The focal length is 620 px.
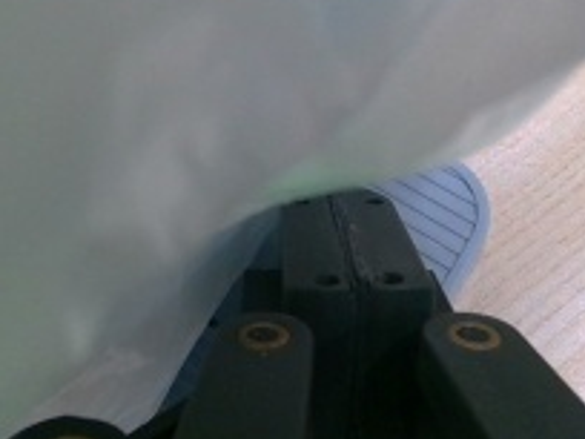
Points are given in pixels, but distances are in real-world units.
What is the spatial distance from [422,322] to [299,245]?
0.021 m

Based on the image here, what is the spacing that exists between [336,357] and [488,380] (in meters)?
0.020

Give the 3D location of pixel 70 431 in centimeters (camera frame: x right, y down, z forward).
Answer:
(-2.2, 2.1, 6.0)

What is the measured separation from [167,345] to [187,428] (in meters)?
0.051

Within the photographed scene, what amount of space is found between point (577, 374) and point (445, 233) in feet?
0.116

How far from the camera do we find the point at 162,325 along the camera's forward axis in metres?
0.109

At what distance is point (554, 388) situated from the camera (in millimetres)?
61

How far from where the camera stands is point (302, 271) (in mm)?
80

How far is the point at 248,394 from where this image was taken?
0.199ft

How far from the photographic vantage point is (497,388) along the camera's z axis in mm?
61

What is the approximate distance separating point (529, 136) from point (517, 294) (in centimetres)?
3.1

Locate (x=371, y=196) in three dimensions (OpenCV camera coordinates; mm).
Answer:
(13, -4, 102)

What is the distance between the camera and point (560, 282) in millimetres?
115

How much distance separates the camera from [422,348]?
0.070m

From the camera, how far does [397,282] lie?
79mm

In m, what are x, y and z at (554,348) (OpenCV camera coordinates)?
(0.046, 0.023, 0.111)

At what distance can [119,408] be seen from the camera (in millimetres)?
104
